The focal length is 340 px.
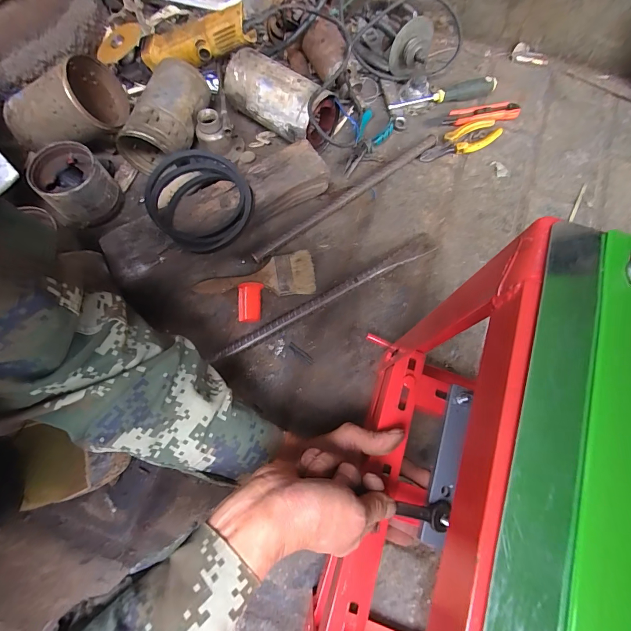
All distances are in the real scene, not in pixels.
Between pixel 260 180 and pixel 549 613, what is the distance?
54.7 cm

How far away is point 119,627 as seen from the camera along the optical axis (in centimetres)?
21.3

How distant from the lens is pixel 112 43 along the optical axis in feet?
2.086

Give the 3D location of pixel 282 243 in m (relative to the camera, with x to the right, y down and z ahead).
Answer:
(-0.054, -0.120, 0.568)

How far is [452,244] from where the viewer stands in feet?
1.898

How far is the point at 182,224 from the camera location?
51.7 cm

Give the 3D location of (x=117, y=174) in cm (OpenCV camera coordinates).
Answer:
(-35.3, -25.2, 61.3)

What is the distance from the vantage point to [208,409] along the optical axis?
0.330m

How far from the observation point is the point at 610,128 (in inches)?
26.16

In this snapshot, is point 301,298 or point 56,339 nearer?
point 56,339

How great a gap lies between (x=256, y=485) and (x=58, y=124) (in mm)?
616

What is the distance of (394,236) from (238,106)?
37.1cm

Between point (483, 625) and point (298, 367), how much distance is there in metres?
0.409

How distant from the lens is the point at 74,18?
65.6cm

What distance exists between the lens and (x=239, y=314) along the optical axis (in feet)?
1.689

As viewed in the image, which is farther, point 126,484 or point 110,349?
point 126,484

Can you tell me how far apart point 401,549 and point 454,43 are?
94.2cm

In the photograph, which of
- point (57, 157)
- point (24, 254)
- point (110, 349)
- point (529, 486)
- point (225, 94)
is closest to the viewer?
point (529, 486)

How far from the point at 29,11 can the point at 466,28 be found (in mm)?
820

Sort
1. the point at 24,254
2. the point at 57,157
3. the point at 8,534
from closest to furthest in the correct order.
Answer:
the point at 24,254, the point at 8,534, the point at 57,157

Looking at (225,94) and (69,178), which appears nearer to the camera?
(69,178)

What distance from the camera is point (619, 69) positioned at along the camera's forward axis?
0.700 metres

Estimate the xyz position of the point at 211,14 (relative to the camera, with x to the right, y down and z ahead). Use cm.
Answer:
(-18.7, -54.2, 61.8)
